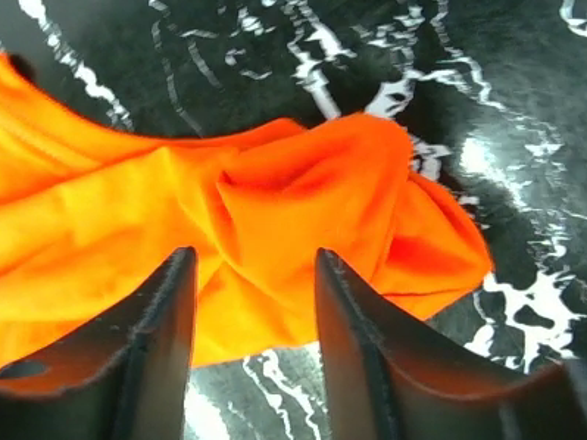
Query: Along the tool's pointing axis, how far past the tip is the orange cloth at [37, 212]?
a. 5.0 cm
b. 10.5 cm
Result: b
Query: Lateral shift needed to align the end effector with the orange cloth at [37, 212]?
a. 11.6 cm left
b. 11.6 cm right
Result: a
